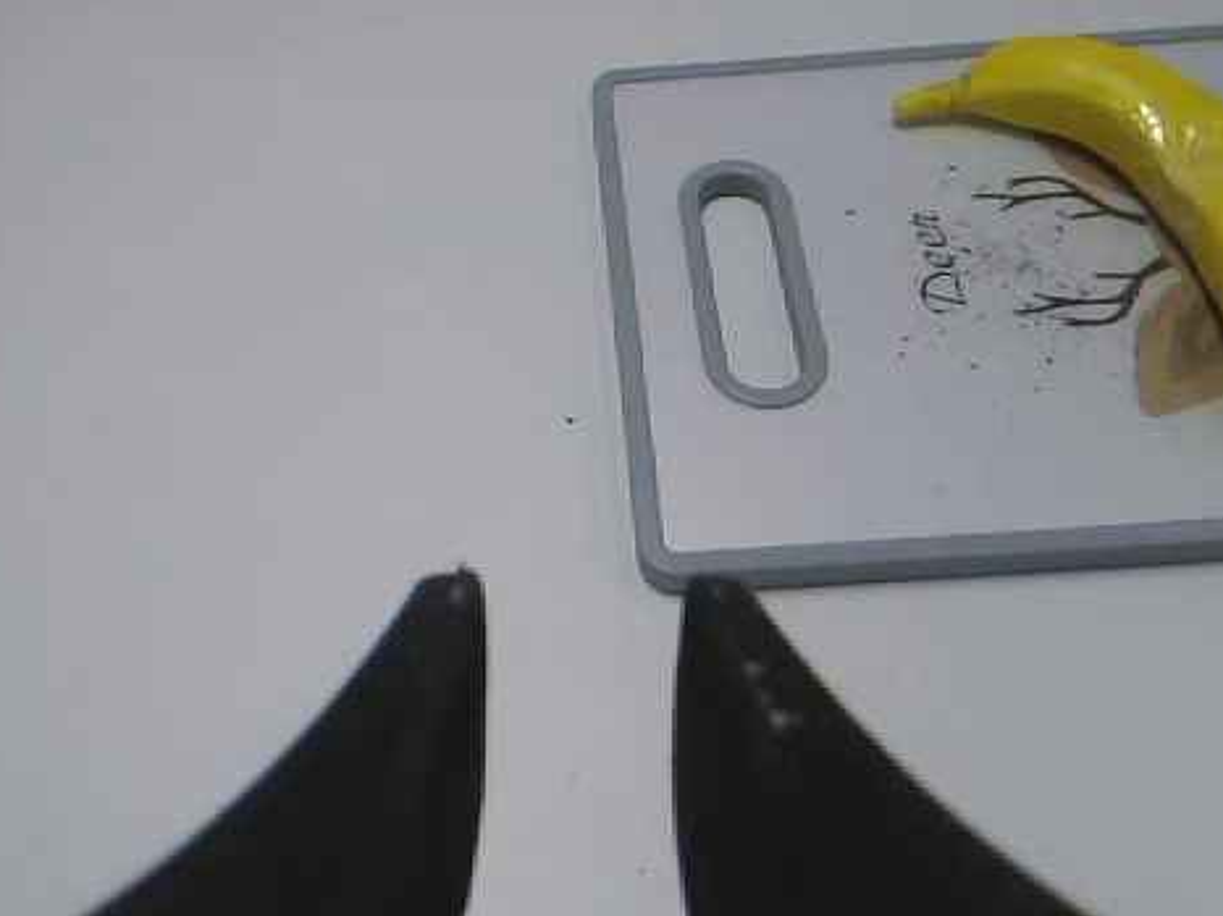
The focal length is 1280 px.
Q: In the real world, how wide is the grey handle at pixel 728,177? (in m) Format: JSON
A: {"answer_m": 0.039}
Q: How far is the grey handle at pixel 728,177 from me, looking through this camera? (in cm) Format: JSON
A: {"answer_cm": 46.5}
